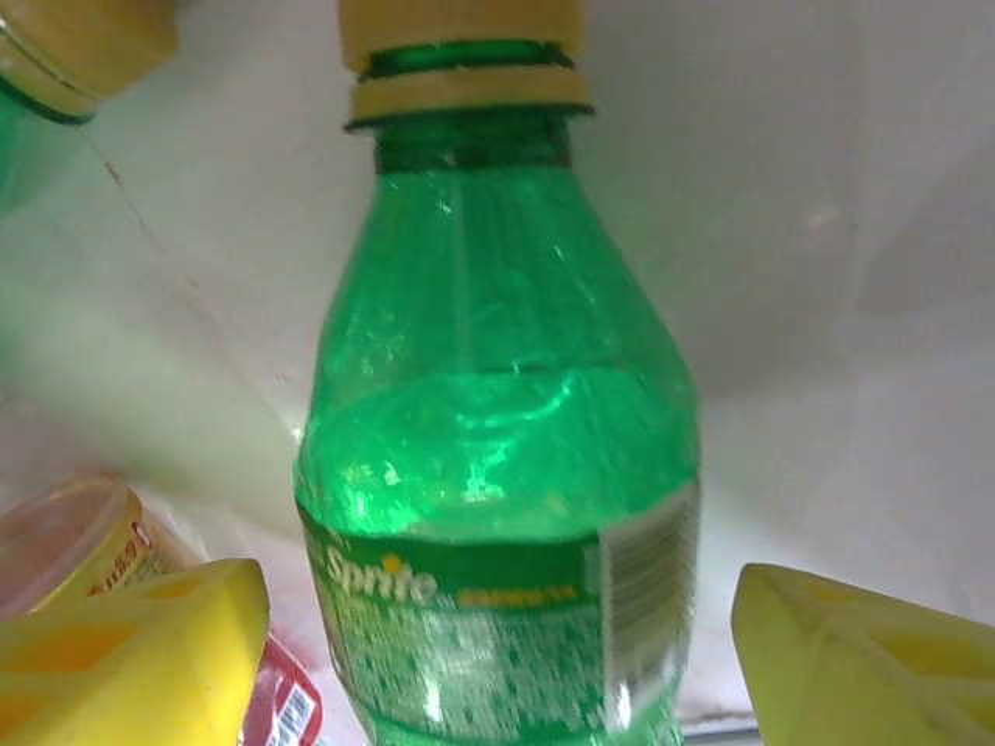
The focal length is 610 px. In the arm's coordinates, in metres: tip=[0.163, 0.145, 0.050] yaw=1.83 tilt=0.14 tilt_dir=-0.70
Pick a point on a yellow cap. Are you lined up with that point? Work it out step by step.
Yellow cap: pixel (70, 53)
Going straight down, the gripper lands at: (503, 591)
Error right in the picture ~ -0.057 m
Error up in the picture ~ 0.072 m
Picture right, in the arm's axes = (cos(yaw), sin(yaw)) = (cos(1.83), sin(1.83)) = (-0.256, 0.967)
Picture up, in the arm's axes = (-sin(yaw), cos(yaw)) = (-0.967, -0.256)
Move = error right * picture right + error up * picture up = -0.057 * (-0.256, 0.967) + 0.072 * (-0.967, -0.256) = (-0.055, -0.074) m
New position = tip + move = (0.163, 0.145) + (-0.055, -0.074) = (0.108, 0.071) m
Length of the move = sqrt((-0.055)**2 + (-0.074)**2) = 0.092 m
Lined up (within 0.02 m)? 0.092 >= 0.02, so no
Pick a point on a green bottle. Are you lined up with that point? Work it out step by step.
Green bottle: pixel (495, 477)
Going straight down, the gripper lands at: (503, 591)
Error right in the picture ~ 0.000 m
Error up in the picture ~ 0.033 m
Picture right, in the arm's axes = (cos(yaw), sin(yaw)) = (cos(1.83), sin(1.83)) = (-0.256, 0.967)
Picture up, in the arm's axes = (-sin(yaw), cos(yaw)) = (-0.967, -0.256)
Move = error right * picture right + error up * picture up = 0.000 * (-0.256, 0.967) + 0.033 * (-0.967, -0.256) = (-0.032, -0.008) m
New position = tip + move = (0.163, 0.145) + (-0.032, -0.008) = (0.131, 0.137) m
Length of the move = sqrt((-0.032)**2 + (-0.008)**2) = 0.033 m
Lined up (within 0.02 m)? 0.033 >= 0.02, so no
